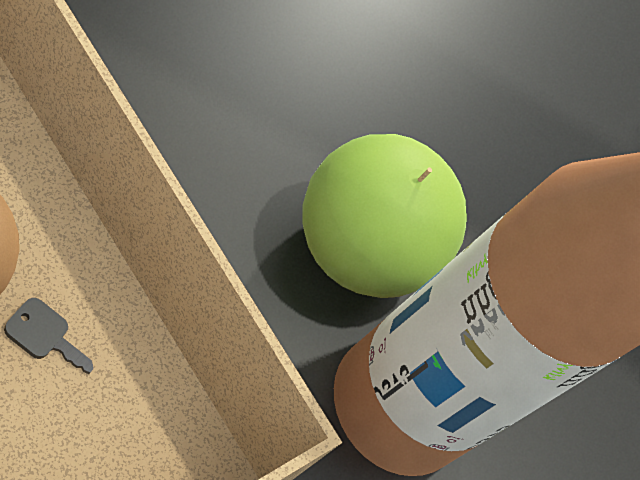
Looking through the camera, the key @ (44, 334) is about 60.2cm away.
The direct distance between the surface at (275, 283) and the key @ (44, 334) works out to 12.7cm.
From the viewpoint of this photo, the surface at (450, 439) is 61.2cm away.
